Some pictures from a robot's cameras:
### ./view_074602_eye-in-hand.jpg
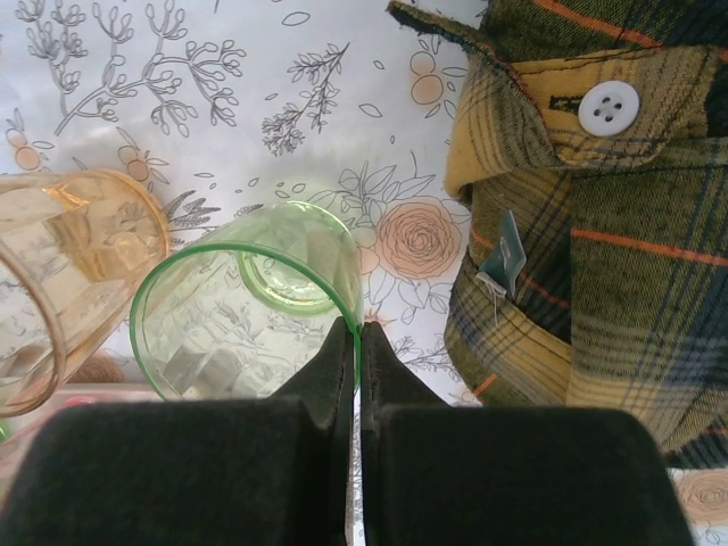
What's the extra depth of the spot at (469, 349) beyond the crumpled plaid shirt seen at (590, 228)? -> about 5.8 cm
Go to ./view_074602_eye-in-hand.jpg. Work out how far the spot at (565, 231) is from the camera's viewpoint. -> about 12.4 cm
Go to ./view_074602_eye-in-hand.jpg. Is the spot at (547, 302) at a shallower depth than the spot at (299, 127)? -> yes
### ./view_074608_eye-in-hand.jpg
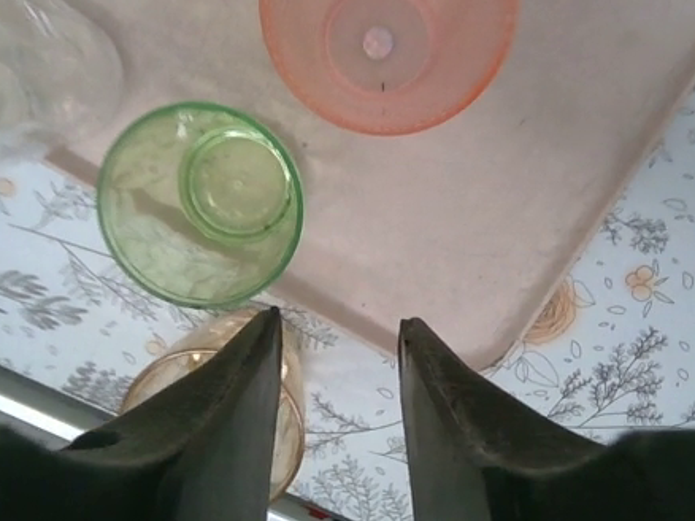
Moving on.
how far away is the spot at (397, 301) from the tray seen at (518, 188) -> about 7.9 cm
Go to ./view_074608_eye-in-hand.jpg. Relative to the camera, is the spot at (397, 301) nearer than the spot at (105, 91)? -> no
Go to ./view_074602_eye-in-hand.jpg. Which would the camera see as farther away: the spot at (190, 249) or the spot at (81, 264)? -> the spot at (81, 264)
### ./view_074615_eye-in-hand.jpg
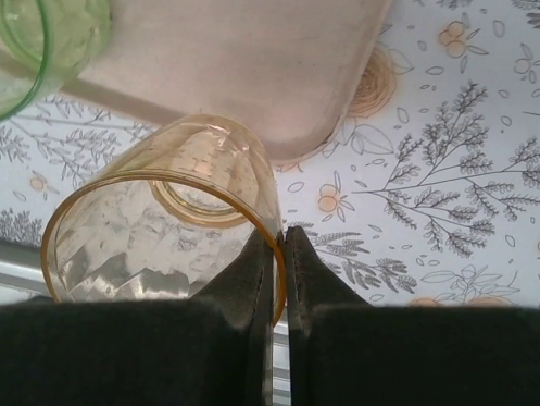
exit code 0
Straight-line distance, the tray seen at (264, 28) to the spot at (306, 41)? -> about 2.2 cm
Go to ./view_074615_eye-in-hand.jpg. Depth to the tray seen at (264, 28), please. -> about 20.8 cm
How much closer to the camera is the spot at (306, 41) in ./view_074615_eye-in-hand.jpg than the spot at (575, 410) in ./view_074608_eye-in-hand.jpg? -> 11.1 cm
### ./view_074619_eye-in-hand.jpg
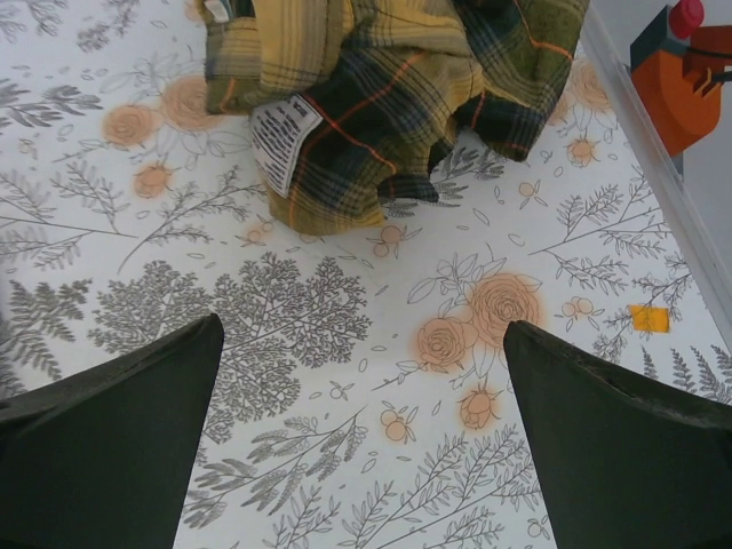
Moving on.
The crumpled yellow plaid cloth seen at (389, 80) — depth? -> about 20.8 cm
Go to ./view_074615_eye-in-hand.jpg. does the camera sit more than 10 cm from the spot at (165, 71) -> yes
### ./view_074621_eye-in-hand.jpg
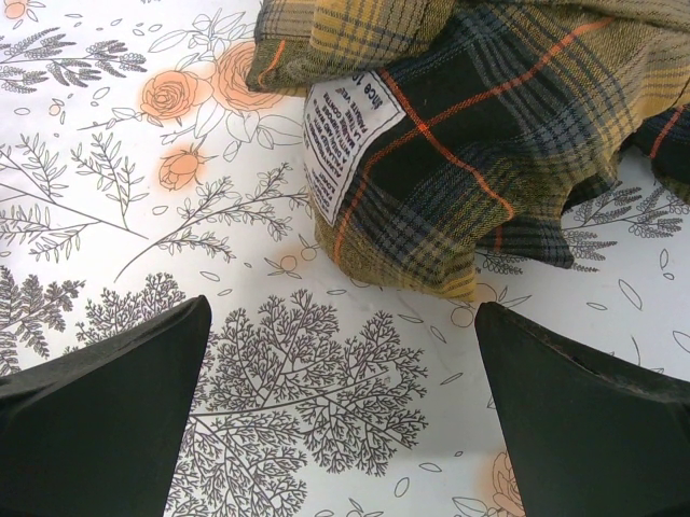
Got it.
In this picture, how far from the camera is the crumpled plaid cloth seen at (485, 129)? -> about 11.3 cm
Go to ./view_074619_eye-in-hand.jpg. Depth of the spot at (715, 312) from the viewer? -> about 27.2 cm
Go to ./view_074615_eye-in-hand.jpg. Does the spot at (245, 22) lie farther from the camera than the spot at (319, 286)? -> yes
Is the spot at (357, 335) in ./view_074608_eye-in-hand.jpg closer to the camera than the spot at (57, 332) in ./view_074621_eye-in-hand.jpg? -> no
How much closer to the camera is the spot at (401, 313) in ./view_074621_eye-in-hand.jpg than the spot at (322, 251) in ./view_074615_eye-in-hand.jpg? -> 9.9 cm
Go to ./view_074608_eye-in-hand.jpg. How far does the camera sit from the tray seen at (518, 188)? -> about 29.2 cm
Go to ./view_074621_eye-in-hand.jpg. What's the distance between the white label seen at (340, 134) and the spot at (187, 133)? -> about 9.8 cm
